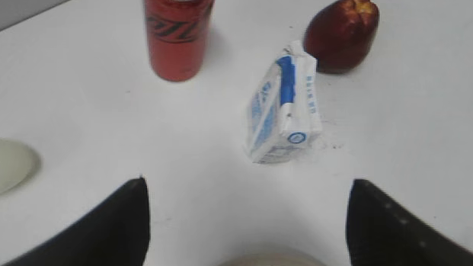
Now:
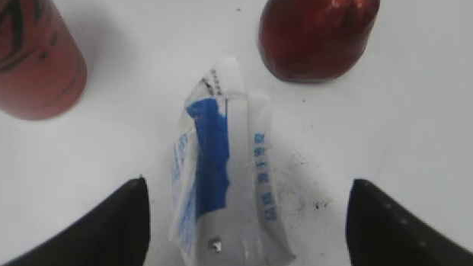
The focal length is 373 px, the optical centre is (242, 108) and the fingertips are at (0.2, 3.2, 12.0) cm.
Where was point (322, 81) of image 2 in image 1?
[341, 72]
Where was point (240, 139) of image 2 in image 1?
[301, 74]
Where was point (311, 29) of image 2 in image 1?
[336, 36]
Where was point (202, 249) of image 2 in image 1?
[281, 118]
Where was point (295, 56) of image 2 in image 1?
[325, 53]
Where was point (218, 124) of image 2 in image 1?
[290, 68]
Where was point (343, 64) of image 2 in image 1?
[355, 60]
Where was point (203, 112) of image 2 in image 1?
[285, 62]
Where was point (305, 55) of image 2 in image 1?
[332, 51]
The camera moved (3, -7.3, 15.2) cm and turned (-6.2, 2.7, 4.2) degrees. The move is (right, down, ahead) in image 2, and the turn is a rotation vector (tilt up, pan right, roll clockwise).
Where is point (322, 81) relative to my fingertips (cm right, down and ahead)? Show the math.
Same point in image 1: (341, 72)
Lens distortion: small
Corrected for the turn = (341, 72) rotated by (6.2, -2.7, -4.2) degrees = (320, 25)
Disparity in y = 25 - 81 = -56 px
Pixels from centre = 25 - 108 = -83 px
Depth = (focal length × move down - pixels from centre × move ahead) / disparity = (373 × (-7.3) - (-83) × 15.2) / (-56) = (-2722.9 - (-1261.6)) / (-56) = -1461.3 / (-56) = 26.1 cm
Right of the camera = (x - centre x) × depth / focal length = (322 - 242) × 26.1 / 373 = 5.6 cm
Down from the camera = (y - centre y) × depth / focal length = (81 - 108) × 26.1 / 373 = -1.9 cm
Offset = (right, down, depth) - fingertips = (5.6, -1.9, 26.1) - (0.2, 3.2, 12.0) = (5.4, -5.1, 14.1) cm
Between the fingers? no
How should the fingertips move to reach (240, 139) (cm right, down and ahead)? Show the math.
Same point in image 1: (301, 74)
Lens distortion: small
Corrected for the turn = (301, 74) rotated by (6.2, -2.7, -4.2) degrees = (280, 29)
Disparity in y = 29 - 139 = -110 px
Pixels from centre = 29 - 108 = -79 px
Depth = (focal length × move down - pixels from centre × move ahead) / disparity = (373 × (-7.3) - (-79) × 15.2) / (-110) = (-2722.9 - (-1200.8)) / (-110) = -1522.1 / (-110) = 13.8 cm
Right of the camera = (x - centre x) × depth / focal length = (240 - 242) × 13.8 / 373 = -0.1 cm
Down from the camera = (y - centre y) × depth / focal length = (139 - 108) × 13.8 / 373 = 1.1 cm
Offset = (right, down, depth) - fingertips = (-0.1, 1.1, 13.8) - (0.2, 3.2, 12.0) = (-0.3, -2.1, 1.8) cm
Between the fingers? no
